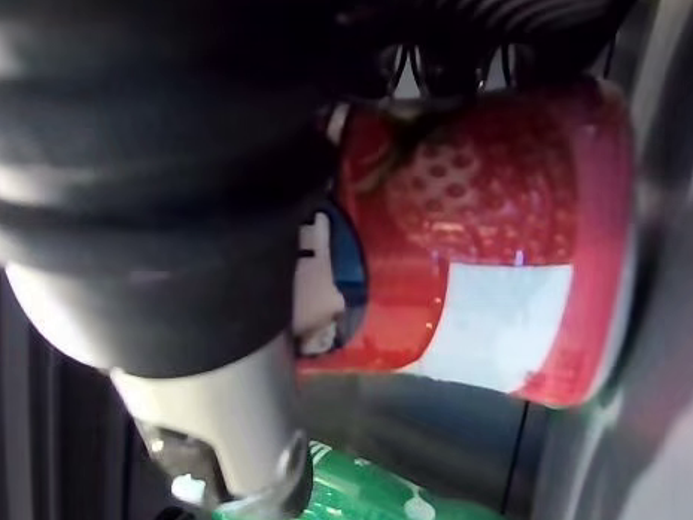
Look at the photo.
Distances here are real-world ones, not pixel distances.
Operator: Pixel x=532, y=26 to pixel x=316, y=189, how far?
Robot: Looks like 48 mm.
Operator: What is the distance between the camera and pixel x=532, y=26?
Robot: Somewhere near 74 mm.
Operator: I'd like to know which is nearer the camera: pixel x=21, y=127 or pixel x=625, y=493.
Robot: Looks like pixel x=21, y=127.
Operator: I'd like the distance from the camera to pixel x=172, y=341.
Robot: That's 61 mm.
Operator: What's the distance from my viewpoint to pixel x=206, y=414?
Robot: Estimated at 71 mm.
